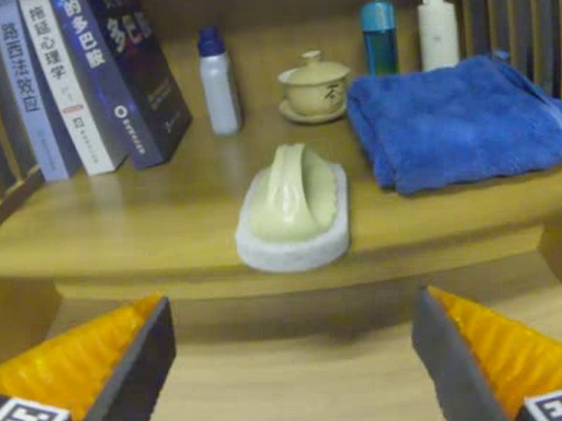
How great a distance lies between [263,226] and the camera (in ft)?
0.947

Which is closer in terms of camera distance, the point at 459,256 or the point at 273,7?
the point at 459,256

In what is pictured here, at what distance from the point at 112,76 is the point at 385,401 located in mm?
407

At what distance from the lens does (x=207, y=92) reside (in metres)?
0.499

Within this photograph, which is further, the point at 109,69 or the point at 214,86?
the point at 214,86

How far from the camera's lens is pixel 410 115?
0.362 m

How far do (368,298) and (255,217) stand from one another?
186 mm

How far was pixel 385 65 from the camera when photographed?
477 mm

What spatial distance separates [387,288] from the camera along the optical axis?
43.2cm

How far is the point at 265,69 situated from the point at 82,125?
0.817ft

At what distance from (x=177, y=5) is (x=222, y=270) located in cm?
40.9

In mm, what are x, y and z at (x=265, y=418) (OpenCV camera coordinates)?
(-13, 187, 332)

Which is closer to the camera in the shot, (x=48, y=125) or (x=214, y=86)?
(x=48, y=125)

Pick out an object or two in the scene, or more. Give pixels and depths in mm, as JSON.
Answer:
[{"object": "folded blue towel", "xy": [462, 121], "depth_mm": 335}, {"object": "countertop", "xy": [168, 221], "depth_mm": 371}, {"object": "teal bottle", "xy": [380, 38], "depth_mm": 461}, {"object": "small lidded cup", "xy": [314, 86], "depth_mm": 476}, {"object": "blue cap", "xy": [212, 42], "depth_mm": 477}, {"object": "white pump bottle", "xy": [434, 17], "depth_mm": 456}]

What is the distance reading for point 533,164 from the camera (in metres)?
0.323

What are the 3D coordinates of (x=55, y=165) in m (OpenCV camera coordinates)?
(-0.247, -0.047, 0.474)

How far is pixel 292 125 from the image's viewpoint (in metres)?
0.525

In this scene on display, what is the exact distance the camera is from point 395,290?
0.427 metres
